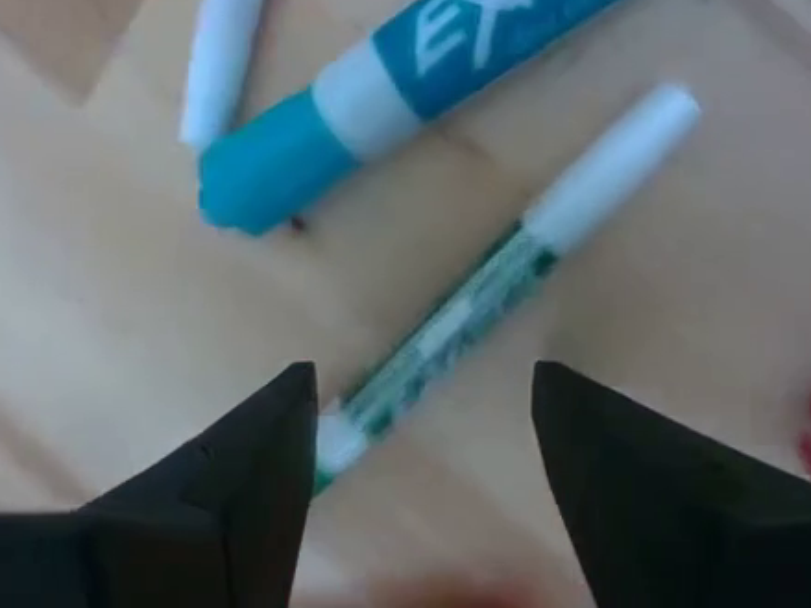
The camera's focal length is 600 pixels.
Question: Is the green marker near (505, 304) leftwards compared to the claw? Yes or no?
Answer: No.

